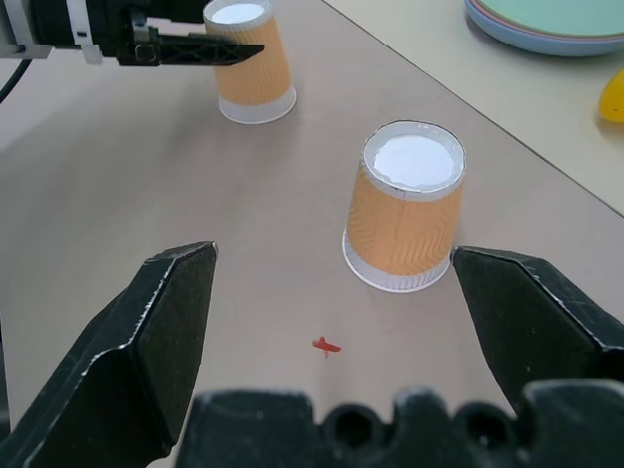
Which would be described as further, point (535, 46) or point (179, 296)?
point (535, 46)

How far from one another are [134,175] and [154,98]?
4.18 inches

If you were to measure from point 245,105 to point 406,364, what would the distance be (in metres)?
0.248

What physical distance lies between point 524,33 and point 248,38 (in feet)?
0.848

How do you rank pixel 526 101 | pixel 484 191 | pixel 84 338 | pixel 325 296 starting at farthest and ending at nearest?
1. pixel 526 101
2. pixel 484 191
3. pixel 325 296
4. pixel 84 338

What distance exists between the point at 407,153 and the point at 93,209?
242 mm

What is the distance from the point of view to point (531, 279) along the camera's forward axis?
2.81 inches

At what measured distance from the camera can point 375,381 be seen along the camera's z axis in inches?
8.37

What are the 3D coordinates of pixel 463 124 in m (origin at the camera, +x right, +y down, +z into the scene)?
(0.136, -0.094, 0.334)

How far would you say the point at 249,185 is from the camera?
306mm

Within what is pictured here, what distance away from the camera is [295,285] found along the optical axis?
25.1 cm

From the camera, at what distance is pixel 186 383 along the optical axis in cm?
7.6

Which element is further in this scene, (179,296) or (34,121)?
(34,121)

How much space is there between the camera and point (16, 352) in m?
0.236

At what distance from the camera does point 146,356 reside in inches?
2.36

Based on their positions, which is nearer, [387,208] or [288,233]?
[387,208]

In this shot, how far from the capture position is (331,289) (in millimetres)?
248

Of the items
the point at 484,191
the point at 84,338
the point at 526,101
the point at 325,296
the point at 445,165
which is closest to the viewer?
the point at 84,338

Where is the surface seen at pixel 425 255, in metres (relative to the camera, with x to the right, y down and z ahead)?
(0.068, 0.013, 0.223)

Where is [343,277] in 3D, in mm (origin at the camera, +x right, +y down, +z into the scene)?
(24, 29, 253)

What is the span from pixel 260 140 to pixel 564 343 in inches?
11.88

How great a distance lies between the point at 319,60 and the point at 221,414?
16.29 inches

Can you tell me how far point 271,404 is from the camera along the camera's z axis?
0.049m
